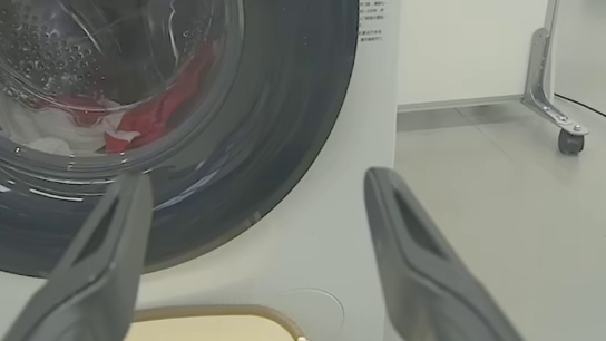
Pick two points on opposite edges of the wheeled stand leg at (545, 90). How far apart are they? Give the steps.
Actual size ≈ 24.7 cm
Endpoints: (530, 51), (570, 154)
Size in pixels = √((570 − 530)² + (154 − 51)²) = 110 px
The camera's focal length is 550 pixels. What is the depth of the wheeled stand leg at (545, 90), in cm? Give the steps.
Distance = focal length × actual size ÷ size in pixels = 550 × 24.7 ÷ 110 = 123.5 cm
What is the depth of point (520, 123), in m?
1.312
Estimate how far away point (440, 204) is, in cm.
101.0
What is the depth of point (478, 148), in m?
1.203
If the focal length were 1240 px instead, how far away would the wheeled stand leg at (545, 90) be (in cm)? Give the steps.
Distance = focal length × actual size ÷ size in pixels = 1240 × 24.7 ÷ 110 = 278.4 cm
